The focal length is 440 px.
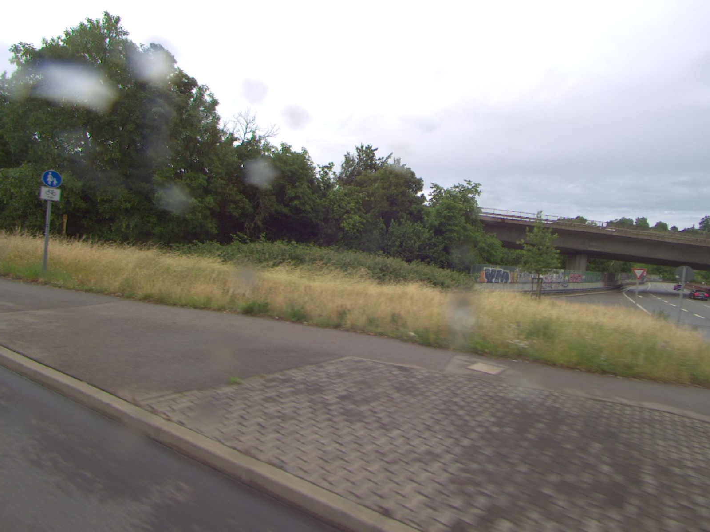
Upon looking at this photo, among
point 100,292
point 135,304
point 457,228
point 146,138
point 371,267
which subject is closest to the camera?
point 135,304

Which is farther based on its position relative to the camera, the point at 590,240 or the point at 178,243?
the point at 590,240

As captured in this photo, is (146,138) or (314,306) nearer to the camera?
(314,306)

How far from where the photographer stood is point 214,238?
88.5 feet

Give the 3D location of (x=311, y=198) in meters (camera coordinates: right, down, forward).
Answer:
(-2.86, -4.31, 29.31)

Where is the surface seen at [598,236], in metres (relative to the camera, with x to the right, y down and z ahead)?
(38.53, -4.54, 67.18)

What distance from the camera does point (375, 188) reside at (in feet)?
113

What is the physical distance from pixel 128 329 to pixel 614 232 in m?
71.4

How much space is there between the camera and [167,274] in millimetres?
11377

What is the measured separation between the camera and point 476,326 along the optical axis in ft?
32.4

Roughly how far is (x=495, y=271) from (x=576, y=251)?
4165 cm

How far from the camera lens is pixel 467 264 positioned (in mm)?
35677

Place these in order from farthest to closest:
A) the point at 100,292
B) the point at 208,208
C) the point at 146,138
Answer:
the point at 208,208
the point at 146,138
the point at 100,292

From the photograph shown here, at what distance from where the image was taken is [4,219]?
913 inches

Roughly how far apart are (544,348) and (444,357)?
249 centimetres

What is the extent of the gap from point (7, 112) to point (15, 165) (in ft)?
9.14

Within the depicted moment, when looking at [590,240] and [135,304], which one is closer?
[135,304]

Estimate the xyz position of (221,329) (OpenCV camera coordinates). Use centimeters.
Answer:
(-228, 105, 765)

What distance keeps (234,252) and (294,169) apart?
9003 mm

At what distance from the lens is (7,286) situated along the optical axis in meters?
10.4

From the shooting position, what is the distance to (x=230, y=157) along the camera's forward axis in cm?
2570

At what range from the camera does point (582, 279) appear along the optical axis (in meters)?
57.0

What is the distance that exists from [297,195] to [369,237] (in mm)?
7340
